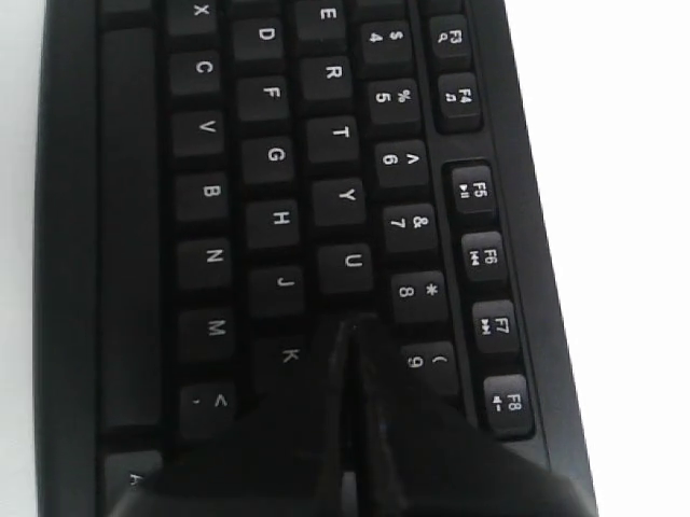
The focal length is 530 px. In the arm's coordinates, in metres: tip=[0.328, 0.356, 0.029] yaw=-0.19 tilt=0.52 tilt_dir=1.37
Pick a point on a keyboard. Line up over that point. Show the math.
Keyboard: pixel (262, 167)
Going straight down, the gripper lands at: (347, 377)
Error right in the image ≈ -0.025 m
Error up in the image ≈ 0.058 m
Image right, in the arm's axes = (cos(yaw), sin(yaw)) = (cos(-0.19), sin(-0.19)) = (0.982, -0.189)
Image up, in the arm's axes = (-sin(yaw), cos(yaw)) = (0.189, 0.982)
Move = error right · image right + error up · image up = -0.025 · (0.982, -0.189) + 0.058 · (0.189, 0.982) = (-0.014, 0.062) m
Target = tip + move = (0.328, 0.356) + (-0.014, 0.062) = (0.314, 0.418) m
Distance to move = √((-0.014)² + 0.062²) = 0.064 m
Lined up before moving (within 0.02 m)? 0.064 ≥ 0.02, so no
